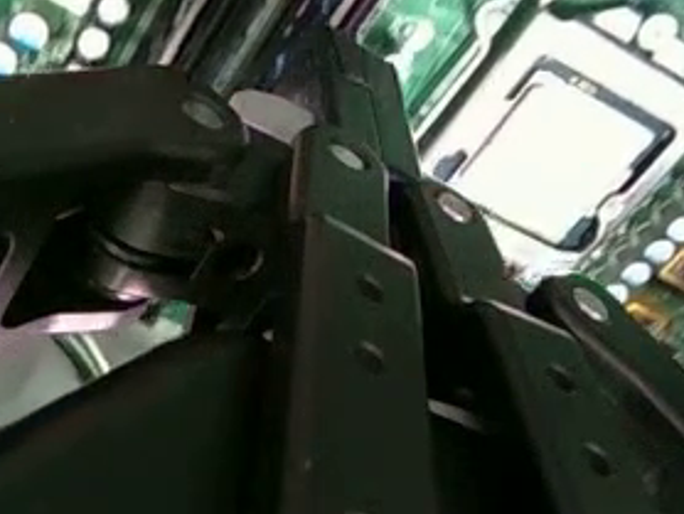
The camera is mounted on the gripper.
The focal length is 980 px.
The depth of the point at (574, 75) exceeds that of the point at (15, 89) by 9.7 cm.
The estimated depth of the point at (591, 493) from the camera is 8.6 cm.
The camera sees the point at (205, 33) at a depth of 18.8 cm.
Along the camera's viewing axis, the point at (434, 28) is 19.5 cm out.
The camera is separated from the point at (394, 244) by 12.8 cm.
